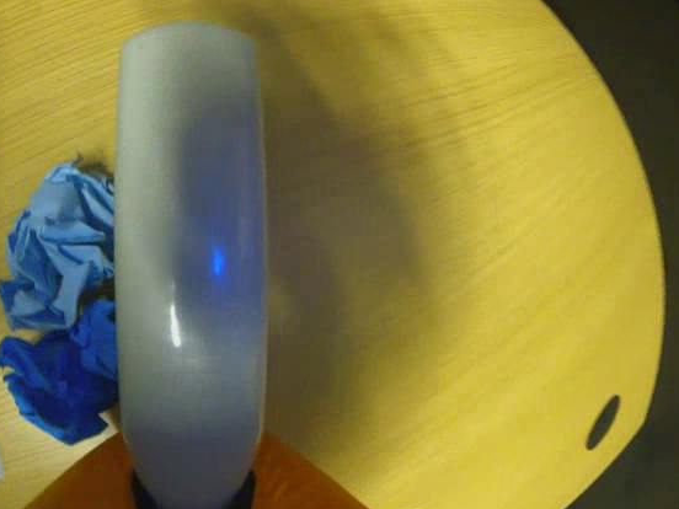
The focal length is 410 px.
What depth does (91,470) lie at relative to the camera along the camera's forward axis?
7.9cm

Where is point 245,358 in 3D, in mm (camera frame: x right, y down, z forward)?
(-19, 25, 83)

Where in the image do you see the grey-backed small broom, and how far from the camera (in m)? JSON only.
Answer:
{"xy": [190, 241], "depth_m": 0.076}

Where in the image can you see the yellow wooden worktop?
[440,192]

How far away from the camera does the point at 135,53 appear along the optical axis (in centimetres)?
7.7

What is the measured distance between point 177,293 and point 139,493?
2.47 inches

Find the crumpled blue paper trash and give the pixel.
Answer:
(60,314)

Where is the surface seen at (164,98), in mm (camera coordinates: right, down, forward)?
(-34, -39, 76)

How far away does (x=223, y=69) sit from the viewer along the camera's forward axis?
82 millimetres

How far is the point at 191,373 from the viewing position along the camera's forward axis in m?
0.076

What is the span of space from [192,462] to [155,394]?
0.022m

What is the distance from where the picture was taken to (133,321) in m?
0.077

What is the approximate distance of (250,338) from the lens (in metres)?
0.084

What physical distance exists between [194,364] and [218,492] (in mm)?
41

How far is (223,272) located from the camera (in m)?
0.079

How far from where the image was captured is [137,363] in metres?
0.077
